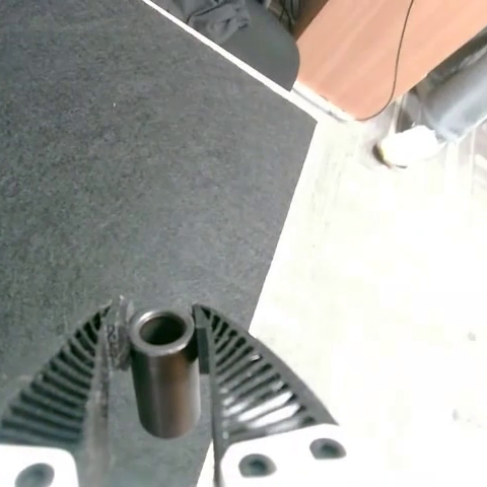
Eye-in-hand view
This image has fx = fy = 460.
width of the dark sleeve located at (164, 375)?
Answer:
2 cm
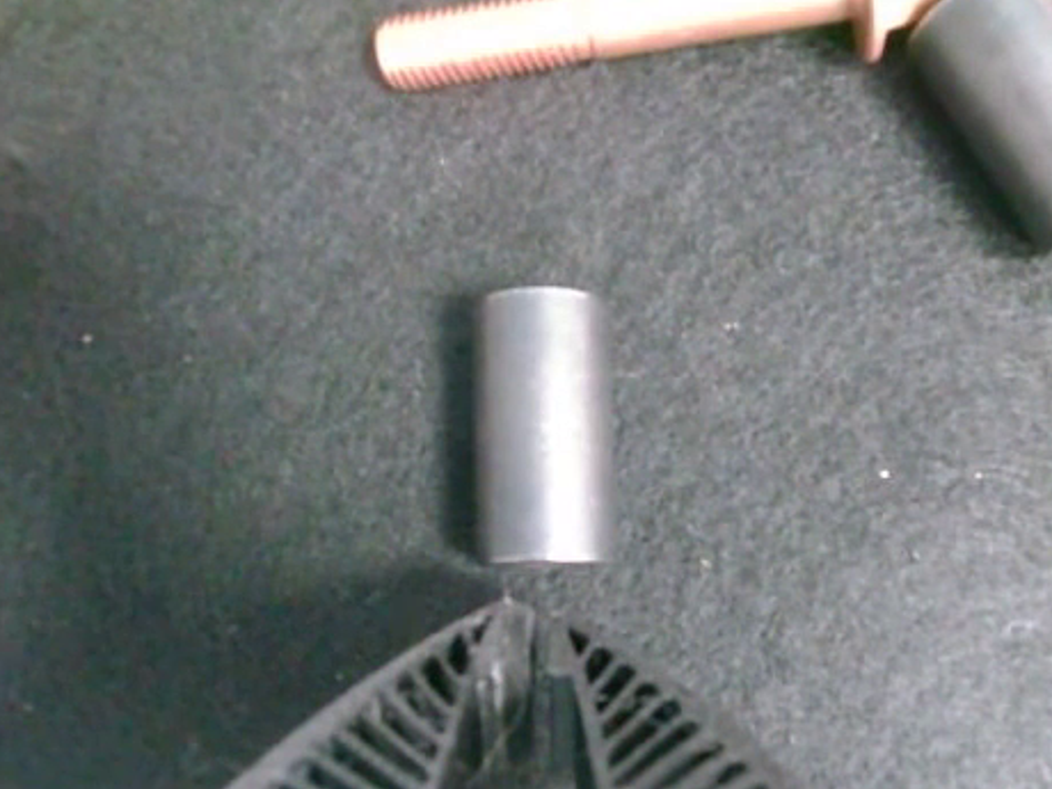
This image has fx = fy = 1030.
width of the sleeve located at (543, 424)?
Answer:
2 cm
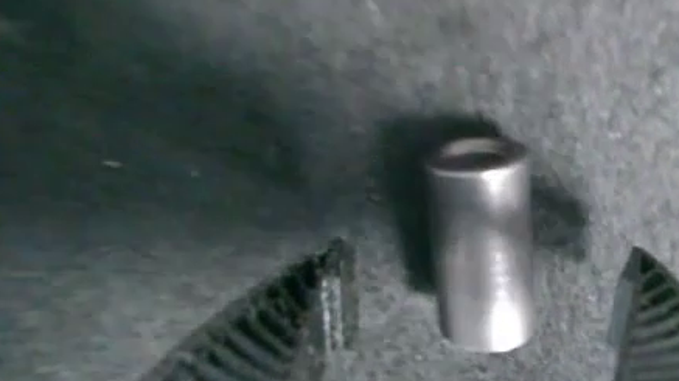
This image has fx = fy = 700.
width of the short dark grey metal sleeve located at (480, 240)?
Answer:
2 cm
